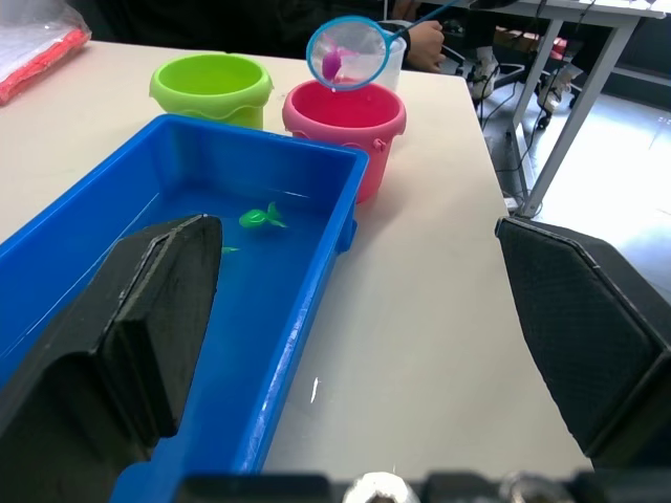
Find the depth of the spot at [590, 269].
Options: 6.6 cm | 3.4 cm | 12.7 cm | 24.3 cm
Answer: 6.6 cm
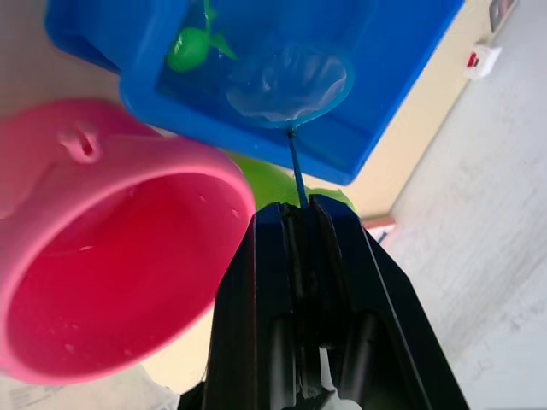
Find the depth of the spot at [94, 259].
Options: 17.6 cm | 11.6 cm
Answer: 17.6 cm
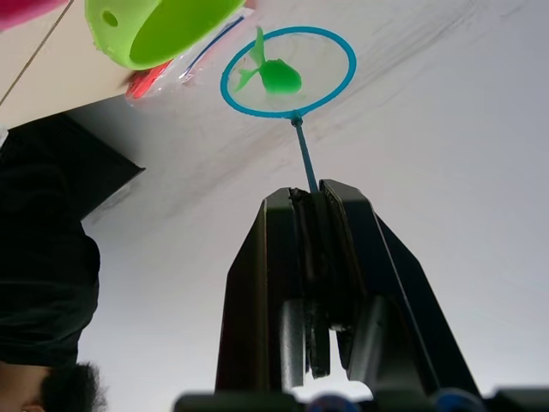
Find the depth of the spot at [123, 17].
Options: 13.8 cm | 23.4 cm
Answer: 13.8 cm
